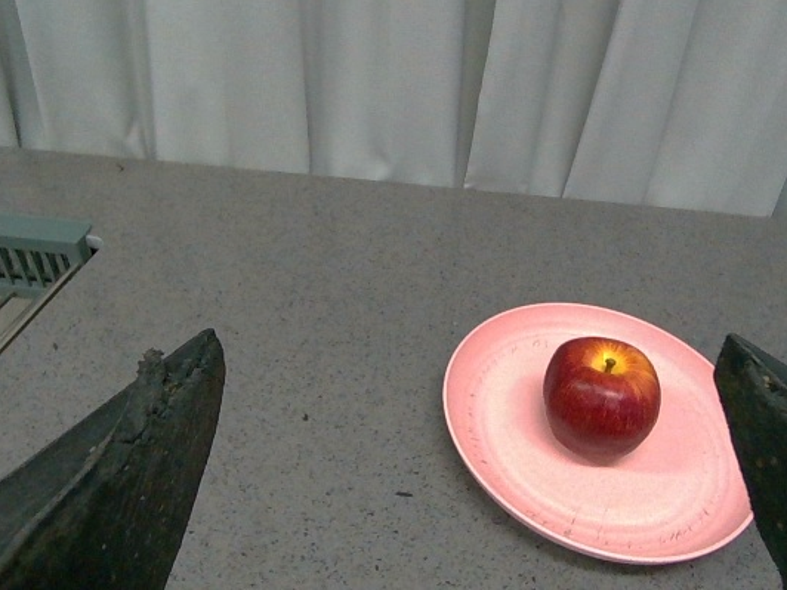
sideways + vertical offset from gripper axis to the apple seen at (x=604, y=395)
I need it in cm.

11.6 centimetres to the right, then 20.9 centimetres down.

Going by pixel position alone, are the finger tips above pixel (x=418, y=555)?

Yes.

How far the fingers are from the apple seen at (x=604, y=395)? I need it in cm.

31.3 centimetres.

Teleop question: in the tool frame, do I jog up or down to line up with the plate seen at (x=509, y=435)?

Down.

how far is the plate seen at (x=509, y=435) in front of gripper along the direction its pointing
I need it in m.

0.226 metres.

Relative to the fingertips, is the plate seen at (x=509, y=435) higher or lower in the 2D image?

Lower.

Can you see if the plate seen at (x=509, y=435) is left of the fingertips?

No.

